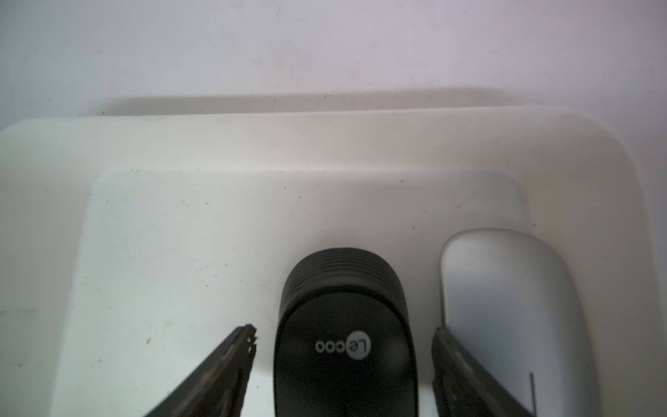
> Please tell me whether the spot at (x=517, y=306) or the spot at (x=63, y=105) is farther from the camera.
the spot at (x=63, y=105)
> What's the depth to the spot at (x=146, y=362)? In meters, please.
0.120 metres
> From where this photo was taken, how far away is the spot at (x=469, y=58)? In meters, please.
0.134 metres
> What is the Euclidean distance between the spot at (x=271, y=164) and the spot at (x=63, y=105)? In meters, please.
0.142 metres
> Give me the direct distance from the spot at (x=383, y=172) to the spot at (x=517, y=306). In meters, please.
0.082 metres
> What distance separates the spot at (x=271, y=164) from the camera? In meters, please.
0.130 metres
